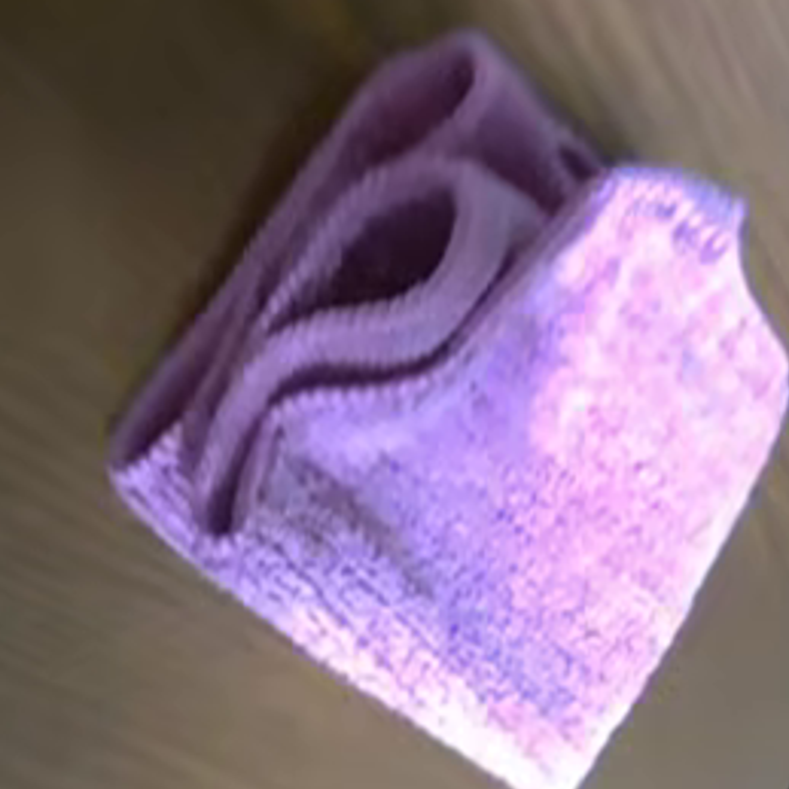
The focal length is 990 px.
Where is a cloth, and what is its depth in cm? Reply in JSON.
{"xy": [531, 275], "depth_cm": 15.7}
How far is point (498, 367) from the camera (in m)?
0.176
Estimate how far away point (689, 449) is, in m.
0.215
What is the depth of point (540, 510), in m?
0.200
